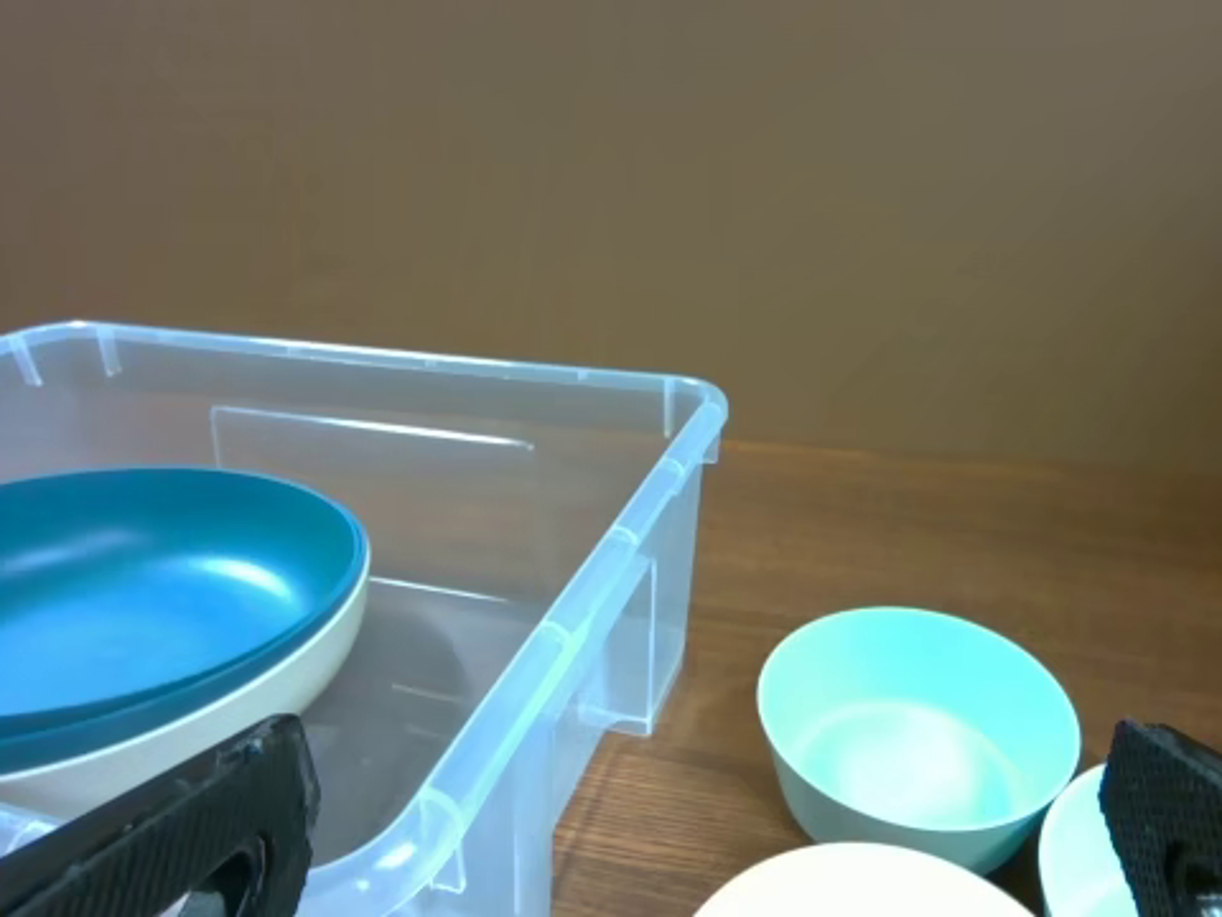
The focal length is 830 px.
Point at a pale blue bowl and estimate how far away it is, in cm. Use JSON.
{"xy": [917, 714], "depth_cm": 36.5}
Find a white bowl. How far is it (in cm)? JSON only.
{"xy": [62, 788], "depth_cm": 26.3}
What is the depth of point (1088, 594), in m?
0.46
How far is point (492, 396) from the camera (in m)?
0.39
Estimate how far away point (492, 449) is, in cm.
40.4
